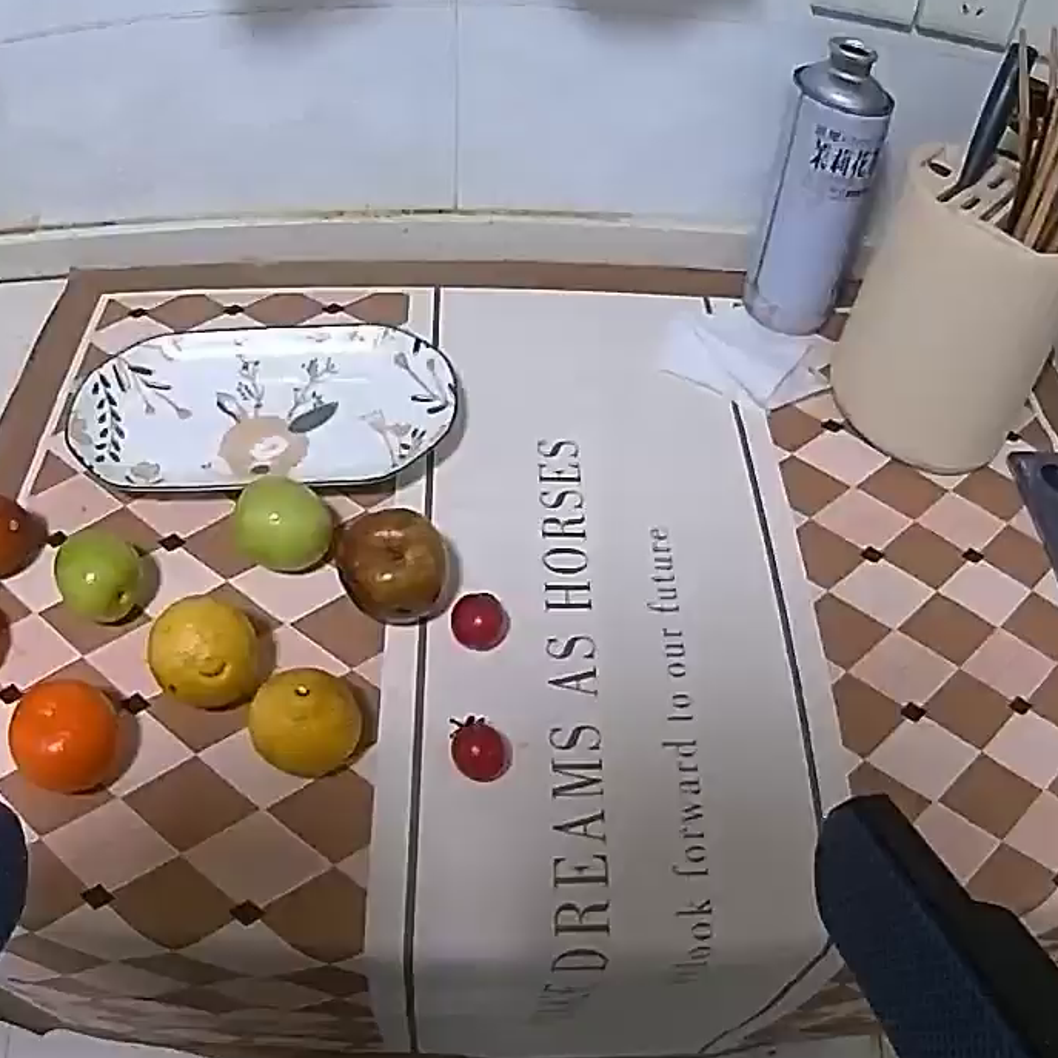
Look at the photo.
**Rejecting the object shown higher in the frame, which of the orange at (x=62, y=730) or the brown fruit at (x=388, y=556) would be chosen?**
the orange

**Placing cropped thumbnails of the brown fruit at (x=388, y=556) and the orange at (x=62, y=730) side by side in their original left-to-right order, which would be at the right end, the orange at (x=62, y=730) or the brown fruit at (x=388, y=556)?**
the brown fruit

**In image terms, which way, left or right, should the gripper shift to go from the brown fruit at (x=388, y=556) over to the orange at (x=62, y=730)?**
left

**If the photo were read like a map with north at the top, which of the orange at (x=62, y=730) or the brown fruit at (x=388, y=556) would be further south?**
the orange

